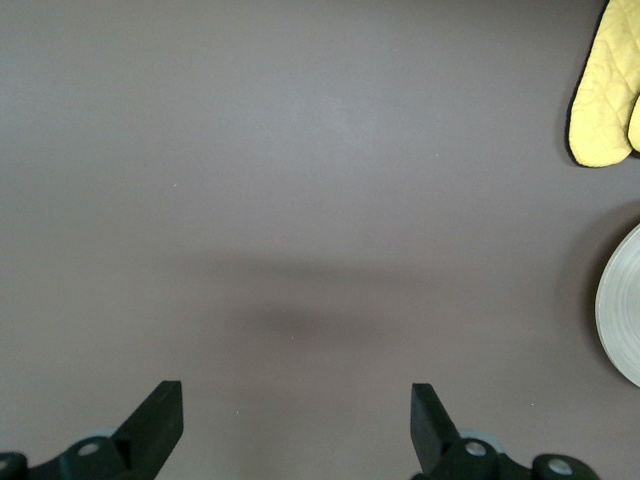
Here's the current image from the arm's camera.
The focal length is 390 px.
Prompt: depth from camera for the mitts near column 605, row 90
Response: 50.5 cm

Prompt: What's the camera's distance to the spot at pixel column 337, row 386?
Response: 59.2 cm

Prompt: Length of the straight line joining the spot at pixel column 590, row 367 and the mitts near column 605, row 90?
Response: 40.0 cm

